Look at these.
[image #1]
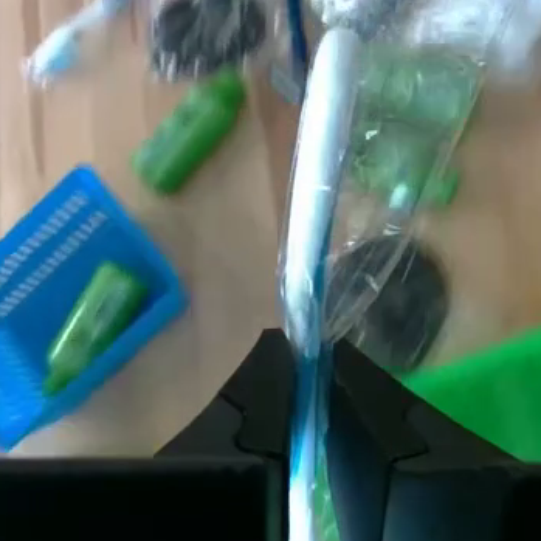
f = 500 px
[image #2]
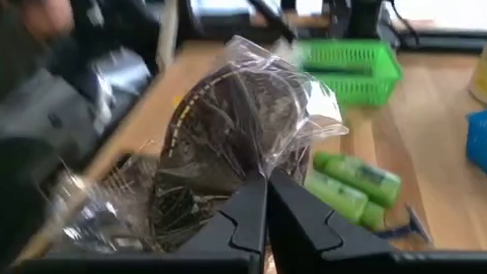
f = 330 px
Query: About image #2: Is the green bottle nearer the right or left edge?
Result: right
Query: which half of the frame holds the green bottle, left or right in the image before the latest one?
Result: left
